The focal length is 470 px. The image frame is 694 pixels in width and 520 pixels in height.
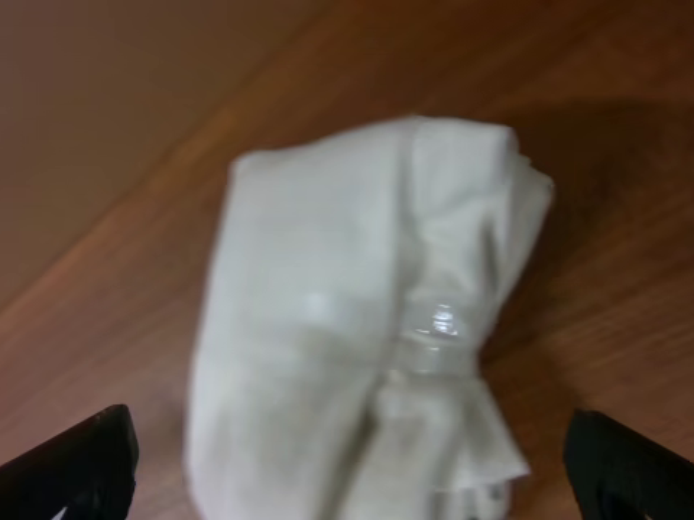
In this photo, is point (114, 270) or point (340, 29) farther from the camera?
point (114, 270)

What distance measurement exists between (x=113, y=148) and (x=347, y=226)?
0.221 metres

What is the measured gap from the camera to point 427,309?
0.573ft

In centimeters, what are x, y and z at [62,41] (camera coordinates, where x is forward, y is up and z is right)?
(24.6, 11.4, -14.7)

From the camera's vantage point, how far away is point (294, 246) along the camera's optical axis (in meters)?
0.201

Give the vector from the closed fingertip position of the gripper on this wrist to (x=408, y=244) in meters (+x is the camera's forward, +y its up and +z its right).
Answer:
(0.080, 0.040, 0.020)

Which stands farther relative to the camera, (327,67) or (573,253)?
(327,67)

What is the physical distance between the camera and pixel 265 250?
209 millimetres

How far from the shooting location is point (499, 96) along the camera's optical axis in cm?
23.9

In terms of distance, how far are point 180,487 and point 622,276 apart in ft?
0.899

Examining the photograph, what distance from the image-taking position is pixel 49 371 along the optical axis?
14.80 inches

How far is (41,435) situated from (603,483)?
41.0 centimetres

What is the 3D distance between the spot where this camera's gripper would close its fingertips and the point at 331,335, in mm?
92

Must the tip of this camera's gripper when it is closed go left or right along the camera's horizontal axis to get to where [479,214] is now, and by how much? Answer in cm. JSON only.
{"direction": "right", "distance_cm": 4.4}

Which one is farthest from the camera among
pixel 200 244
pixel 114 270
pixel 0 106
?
pixel 114 270

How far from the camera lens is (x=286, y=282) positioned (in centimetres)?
19.9

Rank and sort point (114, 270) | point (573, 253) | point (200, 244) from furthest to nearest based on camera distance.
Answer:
1. point (114, 270)
2. point (200, 244)
3. point (573, 253)

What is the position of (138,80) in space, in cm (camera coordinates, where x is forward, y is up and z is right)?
(28.7, 10.9, -12.7)

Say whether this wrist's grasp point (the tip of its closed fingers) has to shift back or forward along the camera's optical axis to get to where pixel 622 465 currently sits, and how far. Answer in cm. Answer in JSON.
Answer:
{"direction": "back", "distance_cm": 2.0}

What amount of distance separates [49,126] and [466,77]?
9.73 inches

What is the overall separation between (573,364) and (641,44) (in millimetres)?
151

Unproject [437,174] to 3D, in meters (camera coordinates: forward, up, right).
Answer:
(0.169, 0.031, 0.033)

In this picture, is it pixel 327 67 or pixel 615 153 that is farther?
pixel 327 67

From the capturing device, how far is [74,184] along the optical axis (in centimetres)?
33.9

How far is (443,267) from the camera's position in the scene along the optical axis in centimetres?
17.2

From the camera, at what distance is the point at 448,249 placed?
170 millimetres

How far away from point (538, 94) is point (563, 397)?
0.477 feet
